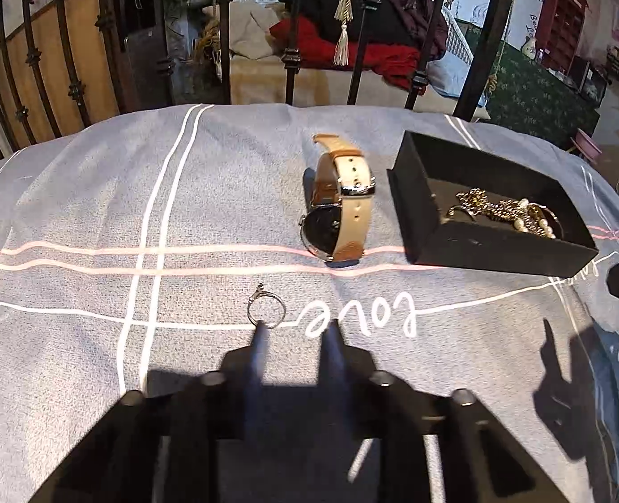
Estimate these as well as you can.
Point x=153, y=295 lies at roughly 12.4 cm from the camera.
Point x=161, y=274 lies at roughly 13.2 cm from the camera.
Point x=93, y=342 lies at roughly 10.0 cm from the camera.
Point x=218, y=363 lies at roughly 11.1 cm from the camera.
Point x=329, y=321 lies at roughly 13.3 cm from the camera.
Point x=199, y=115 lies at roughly 22.9 cm from the camera.
